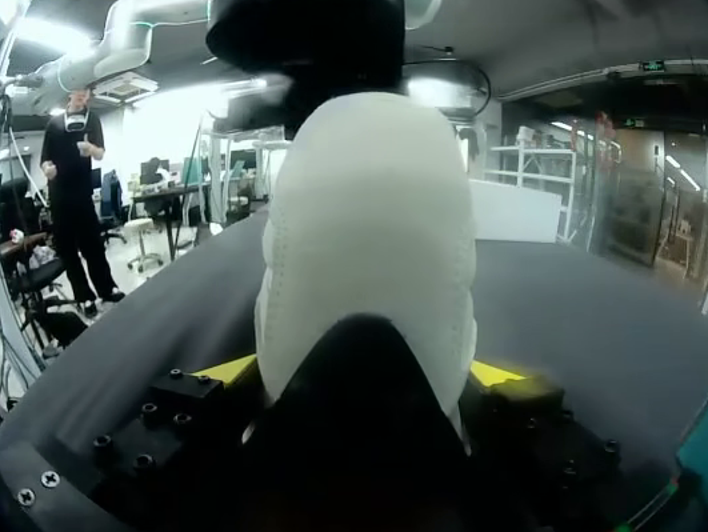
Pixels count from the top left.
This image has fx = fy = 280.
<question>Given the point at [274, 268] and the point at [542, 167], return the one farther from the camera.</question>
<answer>The point at [542, 167]</answer>
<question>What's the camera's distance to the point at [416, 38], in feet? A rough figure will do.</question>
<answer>11 feet</answer>
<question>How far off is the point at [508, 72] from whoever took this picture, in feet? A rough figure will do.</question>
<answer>11 feet</answer>
